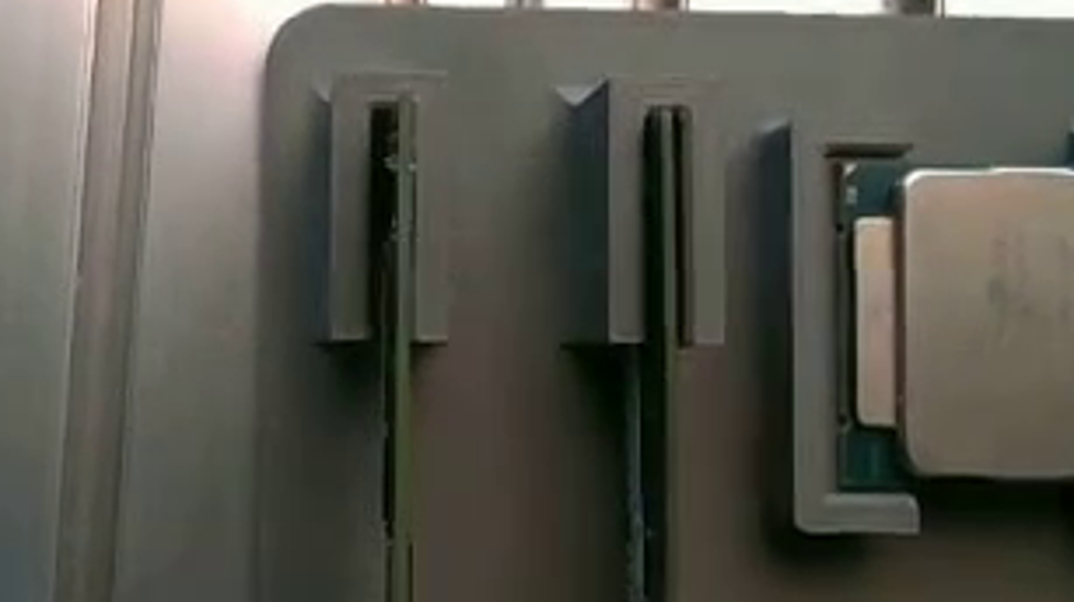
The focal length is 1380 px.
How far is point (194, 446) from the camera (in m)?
0.203
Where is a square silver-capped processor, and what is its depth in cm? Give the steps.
Position in the image: (1030, 278)
Endpoints: (1033, 169), (1033, 477)
Size in pixels = 477 - 169 = 308 px
True size ~ 4.2 cm
Depth = focal length * true size / size in pixels = 1380 * 4.2 / 308 = 18.8 cm
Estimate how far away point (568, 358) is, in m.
0.200
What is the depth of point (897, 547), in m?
0.199
